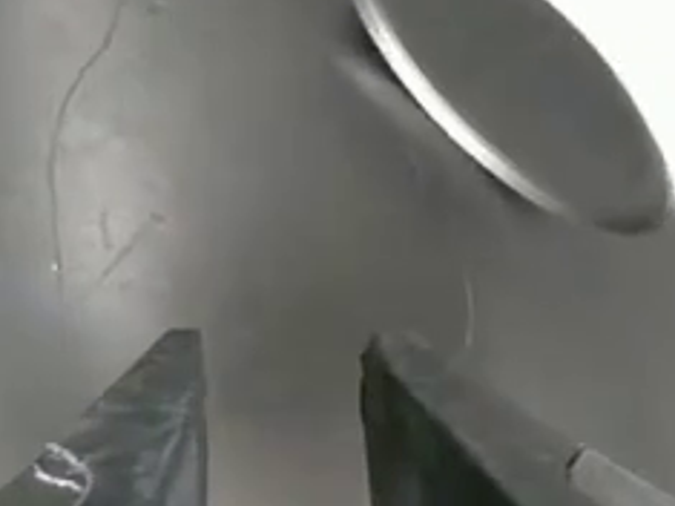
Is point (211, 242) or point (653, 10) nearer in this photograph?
point (653, 10)

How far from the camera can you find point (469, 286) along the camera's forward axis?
0.774 ft

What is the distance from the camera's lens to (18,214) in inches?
8.91

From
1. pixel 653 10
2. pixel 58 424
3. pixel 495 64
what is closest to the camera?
pixel 653 10

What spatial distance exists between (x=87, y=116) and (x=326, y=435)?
0.099 m

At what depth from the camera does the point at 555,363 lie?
0.237 meters

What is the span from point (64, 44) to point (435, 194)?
0.330ft

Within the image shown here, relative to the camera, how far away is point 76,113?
229 millimetres

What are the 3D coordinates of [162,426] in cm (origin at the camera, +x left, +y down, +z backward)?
(1.5, 1.5, -7.8)

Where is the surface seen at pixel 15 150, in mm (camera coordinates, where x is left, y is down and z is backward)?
(81, -26, -227)

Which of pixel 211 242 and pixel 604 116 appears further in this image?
pixel 211 242

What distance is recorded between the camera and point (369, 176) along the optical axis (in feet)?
0.771

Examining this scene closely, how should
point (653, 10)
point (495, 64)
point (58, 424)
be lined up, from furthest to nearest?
point (58, 424)
point (495, 64)
point (653, 10)

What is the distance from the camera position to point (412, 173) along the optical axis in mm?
236

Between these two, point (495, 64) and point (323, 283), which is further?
point (323, 283)

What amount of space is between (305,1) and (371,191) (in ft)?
0.167

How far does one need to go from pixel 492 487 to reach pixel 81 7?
0.194m

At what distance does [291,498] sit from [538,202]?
93 millimetres

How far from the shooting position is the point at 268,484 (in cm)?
22.8

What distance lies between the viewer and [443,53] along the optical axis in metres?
0.208

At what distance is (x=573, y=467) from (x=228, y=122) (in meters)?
0.171

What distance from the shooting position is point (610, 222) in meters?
0.211

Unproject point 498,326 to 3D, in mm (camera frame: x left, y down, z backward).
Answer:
(-38, 18, -236)
